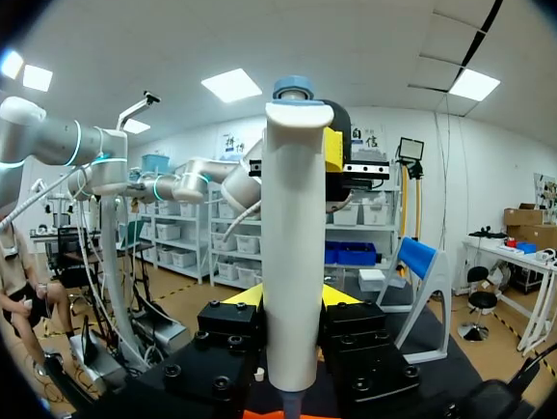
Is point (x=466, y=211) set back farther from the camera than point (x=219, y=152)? No
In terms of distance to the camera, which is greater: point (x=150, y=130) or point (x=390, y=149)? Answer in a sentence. Point (x=150, y=130) is more distant.
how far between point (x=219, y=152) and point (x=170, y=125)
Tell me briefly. Approximately 1.32 meters.
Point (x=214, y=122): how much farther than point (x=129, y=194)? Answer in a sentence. I'd say 2.51 meters.
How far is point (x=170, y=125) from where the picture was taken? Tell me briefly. Somewhere near 3.36 meters.
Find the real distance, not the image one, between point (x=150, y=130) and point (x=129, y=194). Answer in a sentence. I get 3.61 meters.
